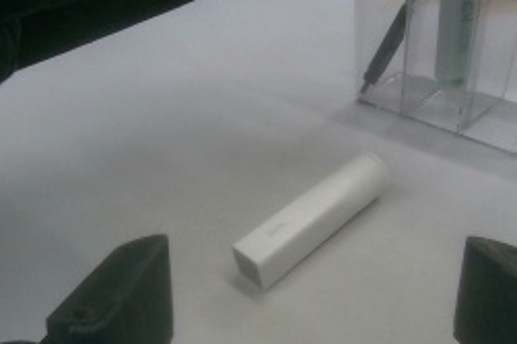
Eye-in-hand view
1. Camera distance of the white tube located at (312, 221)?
about 8.2 inches
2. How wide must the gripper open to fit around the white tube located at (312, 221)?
about 1.0 inches
